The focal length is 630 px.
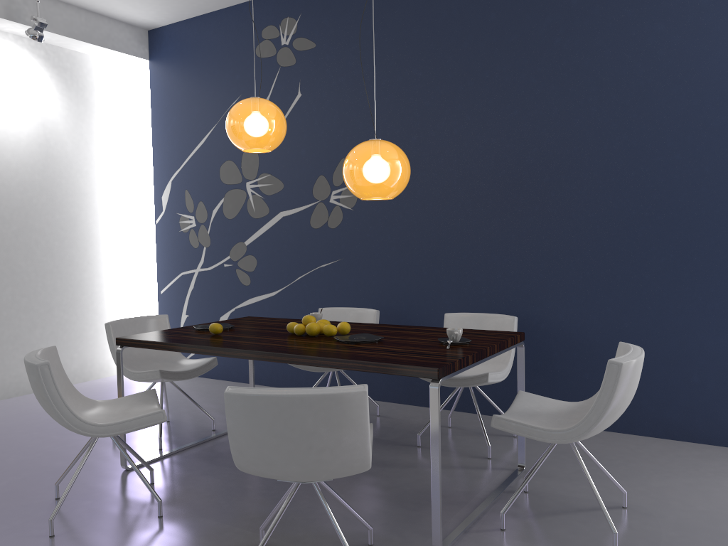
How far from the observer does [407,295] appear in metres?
4.99

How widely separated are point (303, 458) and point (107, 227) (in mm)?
4932

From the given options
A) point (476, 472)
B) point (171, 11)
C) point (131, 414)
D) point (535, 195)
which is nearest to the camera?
point (131, 414)

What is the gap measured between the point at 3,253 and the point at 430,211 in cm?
372

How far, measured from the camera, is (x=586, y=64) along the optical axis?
418 cm

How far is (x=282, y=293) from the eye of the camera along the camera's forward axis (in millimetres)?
5649

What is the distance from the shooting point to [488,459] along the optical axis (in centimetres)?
374

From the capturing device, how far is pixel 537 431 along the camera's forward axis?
8.92 ft

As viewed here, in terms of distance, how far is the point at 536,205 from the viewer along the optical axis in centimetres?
440

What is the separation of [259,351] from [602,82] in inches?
112

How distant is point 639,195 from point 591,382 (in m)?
1.28

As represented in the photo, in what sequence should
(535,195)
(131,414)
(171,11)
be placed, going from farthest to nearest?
(171,11)
(535,195)
(131,414)

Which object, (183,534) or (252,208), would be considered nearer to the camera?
(183,534)

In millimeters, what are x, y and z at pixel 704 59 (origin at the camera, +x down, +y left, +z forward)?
(-1294, -2065, 3820)

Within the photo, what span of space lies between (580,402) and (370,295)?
235 cm

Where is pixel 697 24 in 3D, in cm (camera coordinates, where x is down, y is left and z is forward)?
(-151, -202, 383)

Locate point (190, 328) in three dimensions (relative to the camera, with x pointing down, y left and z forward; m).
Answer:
(0.35, 1.09, 3.96)

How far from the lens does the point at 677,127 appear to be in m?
3.92

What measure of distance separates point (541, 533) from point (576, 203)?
2.29 m

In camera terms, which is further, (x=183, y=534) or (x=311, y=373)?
(x=311, y=373)

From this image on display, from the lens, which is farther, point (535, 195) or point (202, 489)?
point (535, 195)

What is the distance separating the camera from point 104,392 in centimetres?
568

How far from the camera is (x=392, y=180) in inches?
125
